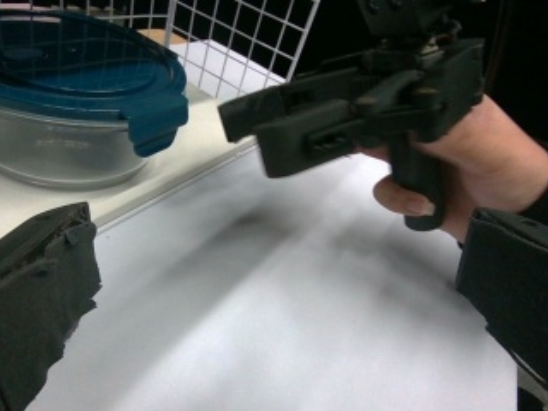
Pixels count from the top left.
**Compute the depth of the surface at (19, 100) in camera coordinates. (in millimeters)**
175 mm.

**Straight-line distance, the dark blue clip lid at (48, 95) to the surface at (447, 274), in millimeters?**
323 mm.

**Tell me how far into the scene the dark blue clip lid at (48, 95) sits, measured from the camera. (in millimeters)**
186 mm.

